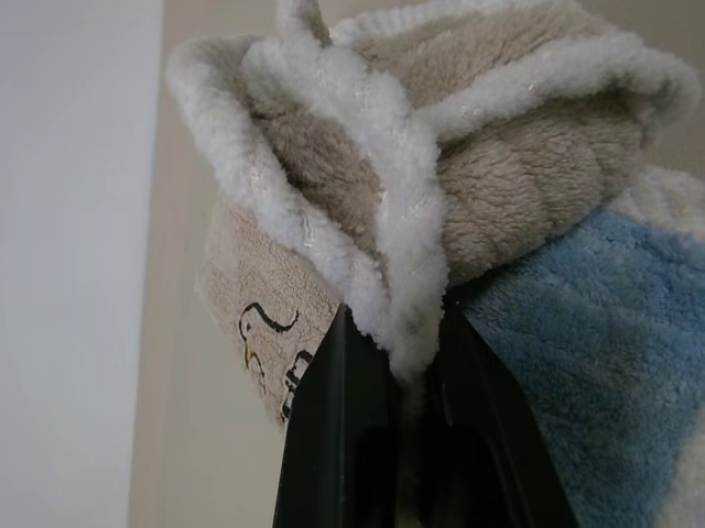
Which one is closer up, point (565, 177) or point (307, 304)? point (565, 177)
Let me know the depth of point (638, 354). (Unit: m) around 0.077 m
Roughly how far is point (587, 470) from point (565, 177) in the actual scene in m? around 0.052 m
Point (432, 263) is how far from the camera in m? around 0.065 m
